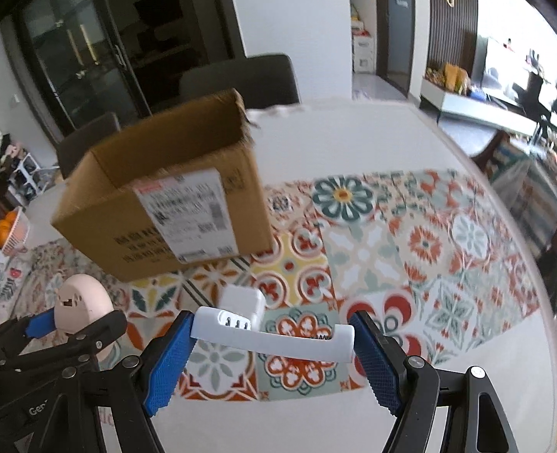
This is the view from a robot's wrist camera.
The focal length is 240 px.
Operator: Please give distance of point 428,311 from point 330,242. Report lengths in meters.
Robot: roughly 0.150 m
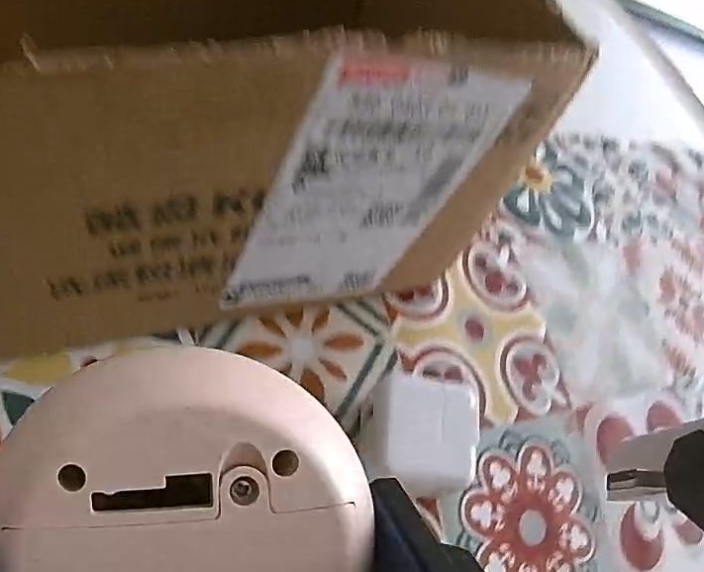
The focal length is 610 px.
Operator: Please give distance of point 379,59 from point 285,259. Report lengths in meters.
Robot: roughly 0.095 m
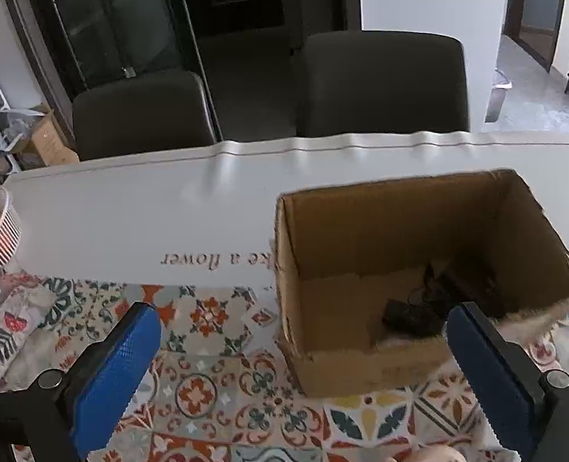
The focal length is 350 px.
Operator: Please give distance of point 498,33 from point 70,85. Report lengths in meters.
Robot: roughly 2.070 m
